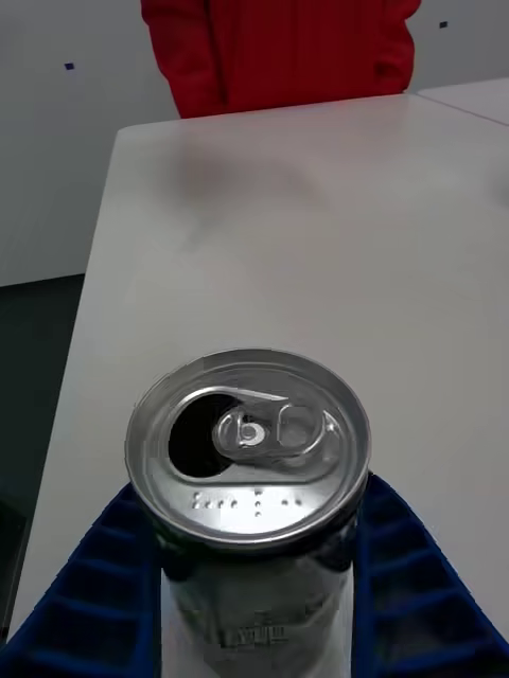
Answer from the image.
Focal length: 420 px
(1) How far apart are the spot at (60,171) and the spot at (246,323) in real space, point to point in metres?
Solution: 1.504m
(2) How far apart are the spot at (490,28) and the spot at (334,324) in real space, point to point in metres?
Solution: 1.697m
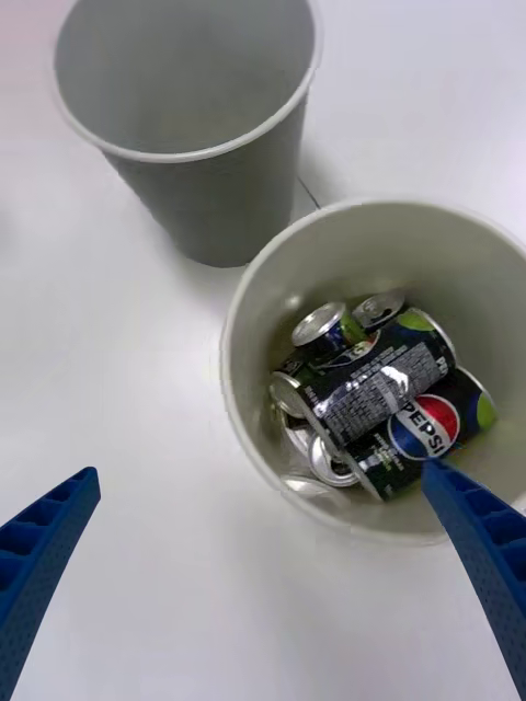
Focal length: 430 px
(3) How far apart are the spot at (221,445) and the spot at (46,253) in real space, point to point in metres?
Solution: 0.325m
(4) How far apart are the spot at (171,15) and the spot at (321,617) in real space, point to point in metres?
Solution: 0.569m
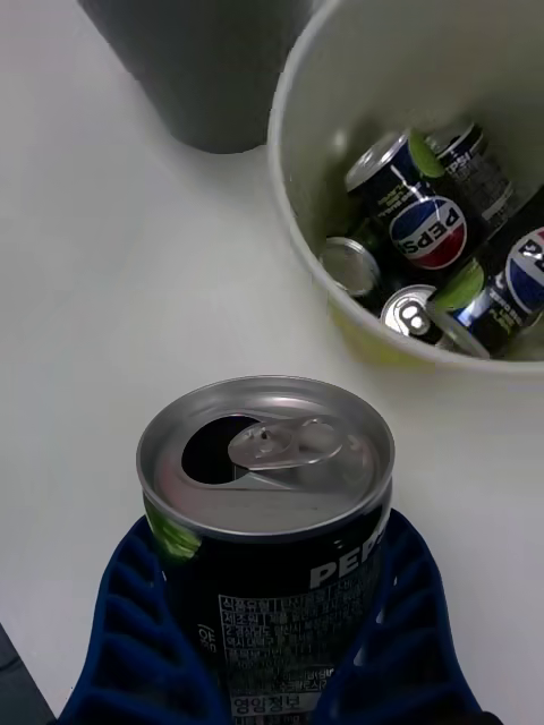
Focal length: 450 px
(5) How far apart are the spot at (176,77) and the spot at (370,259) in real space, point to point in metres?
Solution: 0.209m
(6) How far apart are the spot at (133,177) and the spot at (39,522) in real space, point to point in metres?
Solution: 0.352m
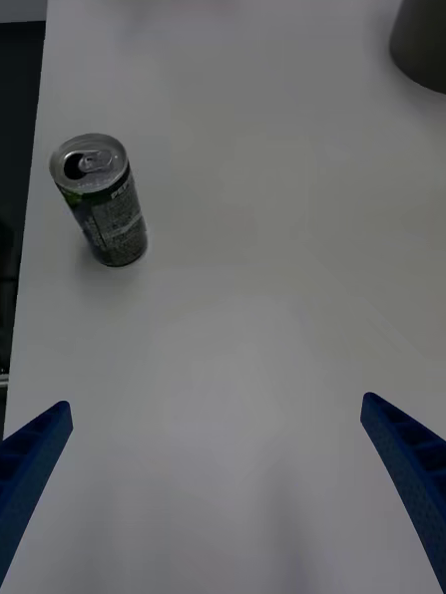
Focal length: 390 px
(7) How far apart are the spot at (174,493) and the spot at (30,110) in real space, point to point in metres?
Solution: 1.557m
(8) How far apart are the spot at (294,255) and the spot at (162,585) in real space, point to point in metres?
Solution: 0.264m
